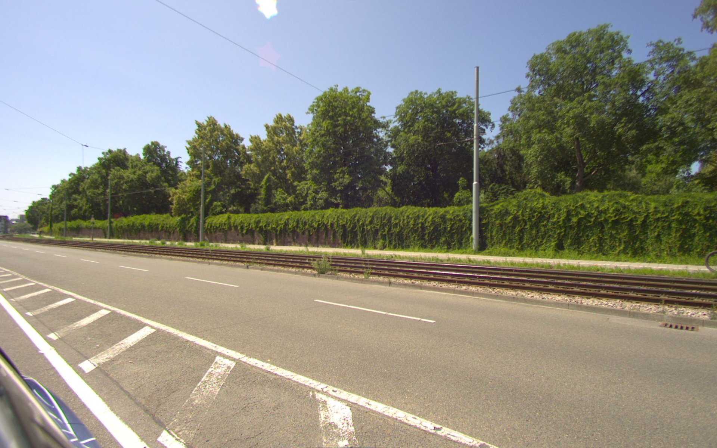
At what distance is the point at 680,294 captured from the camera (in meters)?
8.82

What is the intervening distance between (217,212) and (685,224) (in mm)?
39496

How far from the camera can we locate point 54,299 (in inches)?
311

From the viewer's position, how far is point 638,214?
16.5m

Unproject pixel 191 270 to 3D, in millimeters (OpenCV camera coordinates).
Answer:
(-6332, 1822, 14589)

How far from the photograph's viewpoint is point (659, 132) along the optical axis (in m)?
22.2

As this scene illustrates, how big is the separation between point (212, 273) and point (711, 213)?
1966cm

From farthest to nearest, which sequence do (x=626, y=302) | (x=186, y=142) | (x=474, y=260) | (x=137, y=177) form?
(x=137, y=177)
(x=186, y=142)
(x=474, y=260)
(x=626, y=302)

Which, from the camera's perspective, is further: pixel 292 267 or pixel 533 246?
pixel 533 246

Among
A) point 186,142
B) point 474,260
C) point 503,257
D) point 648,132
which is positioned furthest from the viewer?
point 186,142

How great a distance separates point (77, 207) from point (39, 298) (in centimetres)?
8642

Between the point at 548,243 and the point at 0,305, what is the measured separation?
805 inches

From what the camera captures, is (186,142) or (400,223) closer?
(400,223)

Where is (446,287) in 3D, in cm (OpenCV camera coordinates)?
(239, 162, 951)

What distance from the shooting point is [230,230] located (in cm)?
3852

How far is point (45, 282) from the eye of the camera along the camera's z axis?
11.0 metres

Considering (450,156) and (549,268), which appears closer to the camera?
(549,268)

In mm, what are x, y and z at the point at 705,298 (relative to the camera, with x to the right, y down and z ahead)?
(8036, 1675, 8477)

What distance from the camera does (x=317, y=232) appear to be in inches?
1186

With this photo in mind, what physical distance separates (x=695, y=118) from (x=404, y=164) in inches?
739

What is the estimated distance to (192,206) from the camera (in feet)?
141

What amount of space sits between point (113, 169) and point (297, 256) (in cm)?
6453

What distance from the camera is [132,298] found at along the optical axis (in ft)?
27.1
